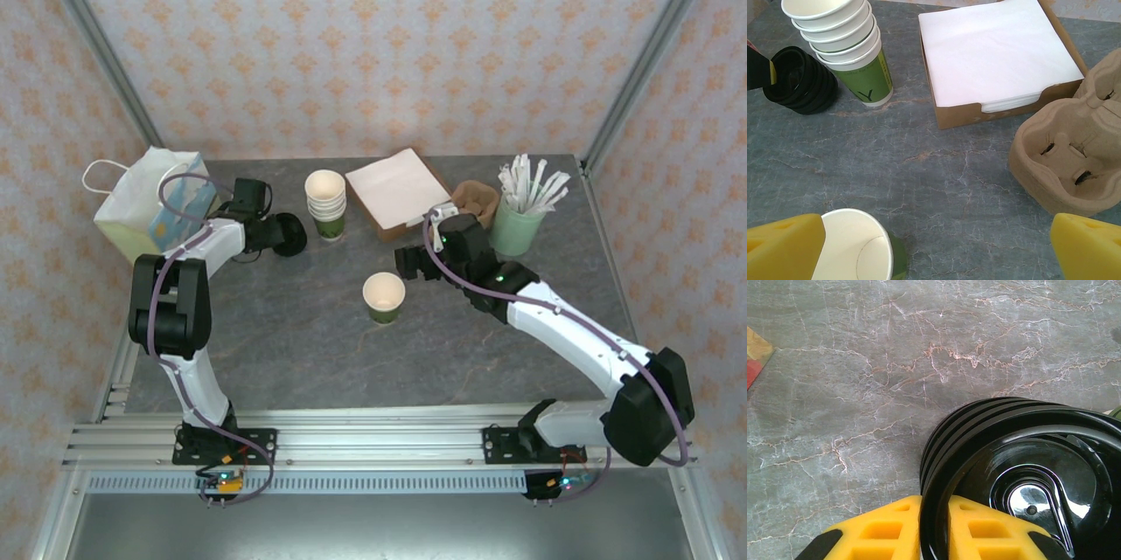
the pulp cup carrier at <1074, 157> offset left or right of the fingertips (cm; count right as positive)	15.3
approach-axis distance from the jaw tips to the pulp cup carrier at <1074, 157> (cm)	14.9
